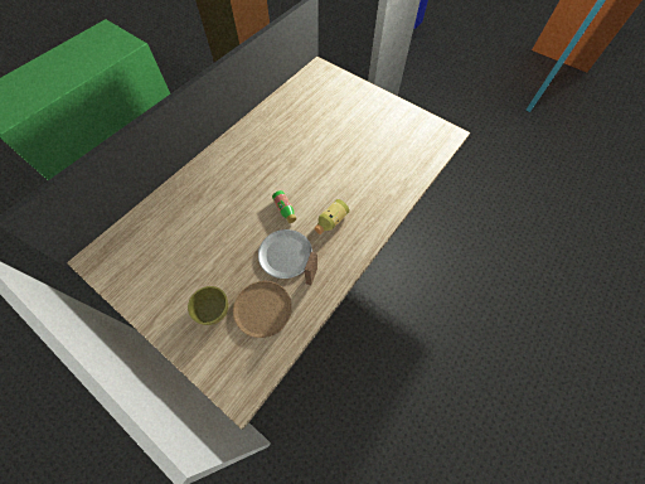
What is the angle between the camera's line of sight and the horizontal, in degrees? 63
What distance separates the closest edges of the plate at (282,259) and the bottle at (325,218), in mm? 36
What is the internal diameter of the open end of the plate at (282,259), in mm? 160
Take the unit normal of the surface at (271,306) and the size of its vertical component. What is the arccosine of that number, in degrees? 0
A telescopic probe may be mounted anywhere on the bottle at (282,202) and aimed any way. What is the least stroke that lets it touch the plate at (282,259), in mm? 22
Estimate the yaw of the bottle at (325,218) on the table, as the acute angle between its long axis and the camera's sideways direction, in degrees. 49
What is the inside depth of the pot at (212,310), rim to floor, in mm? 46
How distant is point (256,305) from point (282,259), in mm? 161
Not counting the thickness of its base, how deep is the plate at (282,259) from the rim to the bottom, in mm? 9
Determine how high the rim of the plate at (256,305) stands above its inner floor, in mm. 10
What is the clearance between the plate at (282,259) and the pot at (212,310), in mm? 131
